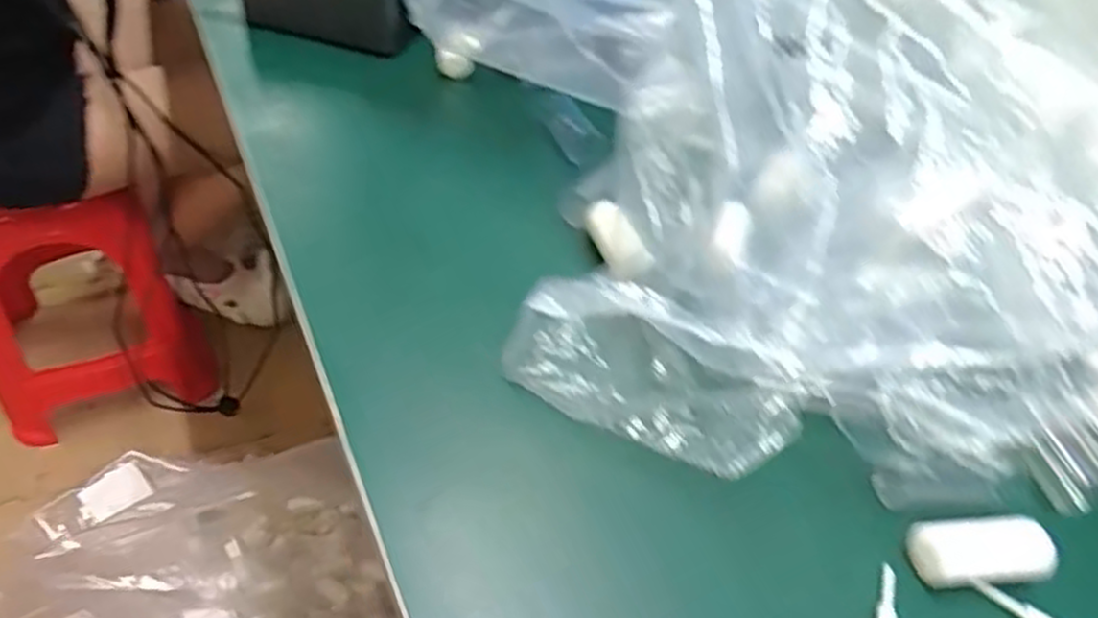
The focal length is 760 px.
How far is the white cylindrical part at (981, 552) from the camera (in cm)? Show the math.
Edges: (908, 557), (1056, 547)
Physical size: about 5.3 cm
Size in pixels = sqrt((1056 - 908)^2 + (557 - 547)^2) = 148 px
Distance from the camera = focal length * physical size / size in pixels = 760 * 5.3 / 148 = 27.2 cm
